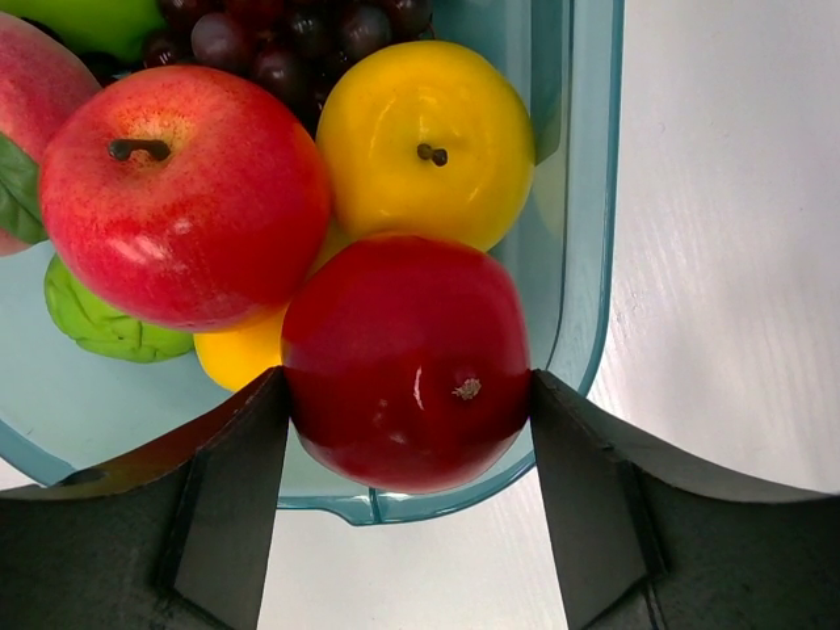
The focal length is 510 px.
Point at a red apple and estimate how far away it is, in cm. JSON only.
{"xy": [193, 229], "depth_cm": 13.0}
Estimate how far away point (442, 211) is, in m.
0.169
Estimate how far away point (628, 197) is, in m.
0.223
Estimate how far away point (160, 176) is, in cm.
12.9
